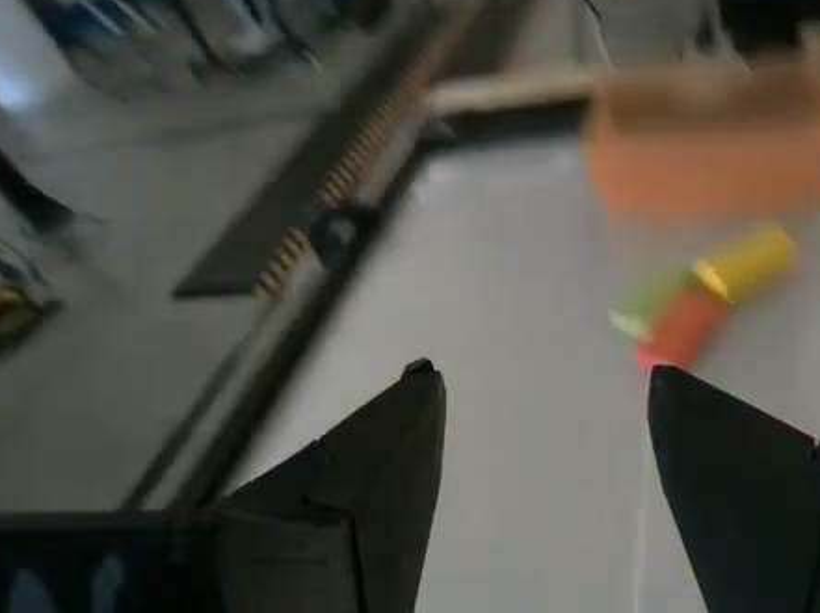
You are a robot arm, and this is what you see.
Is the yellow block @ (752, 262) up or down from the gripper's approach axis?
down
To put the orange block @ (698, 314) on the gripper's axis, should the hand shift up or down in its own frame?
down
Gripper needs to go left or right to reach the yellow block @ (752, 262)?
right
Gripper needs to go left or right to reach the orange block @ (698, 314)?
right
